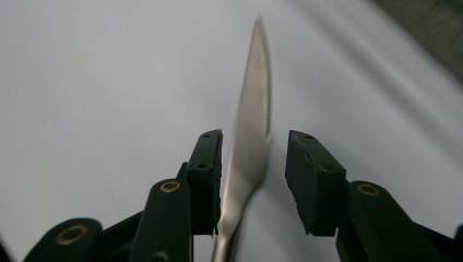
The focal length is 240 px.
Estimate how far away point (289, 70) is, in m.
0.136
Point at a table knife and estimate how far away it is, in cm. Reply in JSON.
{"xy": [248, 147], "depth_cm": 13.4}
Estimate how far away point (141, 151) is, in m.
0.143
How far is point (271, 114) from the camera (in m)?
0.135
